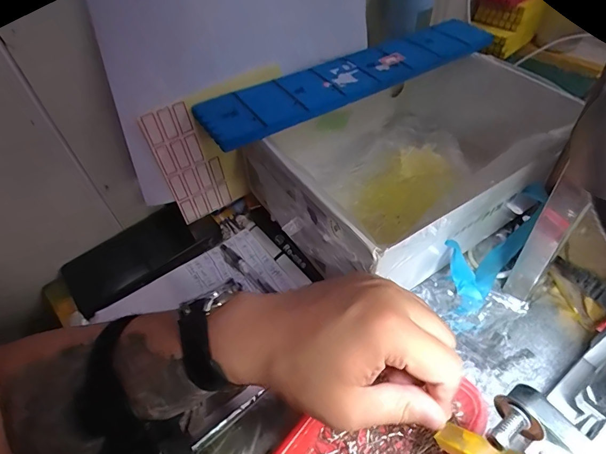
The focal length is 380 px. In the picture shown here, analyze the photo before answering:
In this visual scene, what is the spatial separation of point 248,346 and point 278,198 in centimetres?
15.7

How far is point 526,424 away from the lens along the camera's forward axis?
0.179m

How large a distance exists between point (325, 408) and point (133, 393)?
5.11 inches

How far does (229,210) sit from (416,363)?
312 mm

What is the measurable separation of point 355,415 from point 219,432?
0.477ft

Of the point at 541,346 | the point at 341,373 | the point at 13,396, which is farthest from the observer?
the point at 541,346

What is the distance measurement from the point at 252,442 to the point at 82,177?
30.2cm

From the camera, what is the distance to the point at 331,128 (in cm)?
46.5

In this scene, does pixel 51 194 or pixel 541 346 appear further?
pixel 51 194

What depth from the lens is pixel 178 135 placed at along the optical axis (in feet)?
1.206

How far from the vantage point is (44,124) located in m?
0.297

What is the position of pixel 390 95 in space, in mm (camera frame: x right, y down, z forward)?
(114, -171, 497)

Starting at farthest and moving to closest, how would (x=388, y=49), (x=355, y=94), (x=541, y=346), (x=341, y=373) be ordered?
(x=388, y=49) → (x=355, y=94) → (x=541, y=346) → (x=341, y=373)

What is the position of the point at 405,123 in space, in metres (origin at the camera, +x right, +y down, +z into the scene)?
(0.130, -0.130, 0.484)

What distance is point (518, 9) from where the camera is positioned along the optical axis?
2.048 feet

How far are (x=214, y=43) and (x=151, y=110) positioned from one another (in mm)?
81

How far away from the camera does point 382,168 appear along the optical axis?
424 mm

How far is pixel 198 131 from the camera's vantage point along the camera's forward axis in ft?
1.241

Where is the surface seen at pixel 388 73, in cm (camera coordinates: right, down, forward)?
(9.0, -16.2, 40.2)

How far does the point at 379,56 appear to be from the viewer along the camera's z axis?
42.0 cm

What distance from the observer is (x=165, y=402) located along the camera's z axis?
0.844ft

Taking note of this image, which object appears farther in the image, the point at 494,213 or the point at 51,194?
the point at 51,194

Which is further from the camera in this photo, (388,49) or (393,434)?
(388,49)
